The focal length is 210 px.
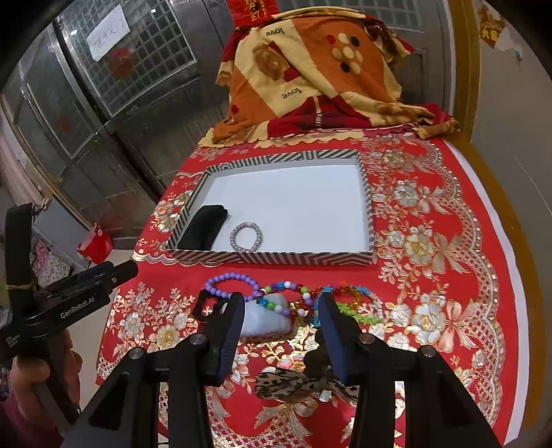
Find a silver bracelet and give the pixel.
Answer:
(247, 236)

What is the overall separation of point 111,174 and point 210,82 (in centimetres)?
98.3

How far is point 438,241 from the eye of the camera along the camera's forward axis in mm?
251

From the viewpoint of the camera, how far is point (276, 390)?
0.575 feet

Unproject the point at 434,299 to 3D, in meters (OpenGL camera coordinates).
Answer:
(0.199, -0.070, -0.211)

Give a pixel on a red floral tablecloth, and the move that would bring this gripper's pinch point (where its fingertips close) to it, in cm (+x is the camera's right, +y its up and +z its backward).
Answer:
[431, 275], offset (20.4, -0.6, -10.1)

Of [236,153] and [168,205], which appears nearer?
[168,205]

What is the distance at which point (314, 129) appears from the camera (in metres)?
0.491

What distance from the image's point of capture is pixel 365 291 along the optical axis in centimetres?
23.9

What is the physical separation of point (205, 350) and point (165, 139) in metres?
1.152

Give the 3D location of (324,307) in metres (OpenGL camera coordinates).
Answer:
(0.024, -0.033, -0.108)

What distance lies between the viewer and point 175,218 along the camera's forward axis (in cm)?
43.9

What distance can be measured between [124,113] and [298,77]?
0.917 metres

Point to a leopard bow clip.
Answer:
(293, 383)

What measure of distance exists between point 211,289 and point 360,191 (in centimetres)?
28.5

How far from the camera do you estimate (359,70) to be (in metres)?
0.406

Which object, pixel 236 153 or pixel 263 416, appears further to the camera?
pixel 236 153

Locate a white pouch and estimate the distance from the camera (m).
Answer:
(269, 318), 0.228 m

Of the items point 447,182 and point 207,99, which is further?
point 207,99

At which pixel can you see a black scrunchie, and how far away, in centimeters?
[204, 304], 29.8 centimeters

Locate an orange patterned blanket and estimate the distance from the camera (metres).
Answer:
[310,79], 0.457 metres

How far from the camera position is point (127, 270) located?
174 millimetres

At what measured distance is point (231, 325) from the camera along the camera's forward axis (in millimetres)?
90
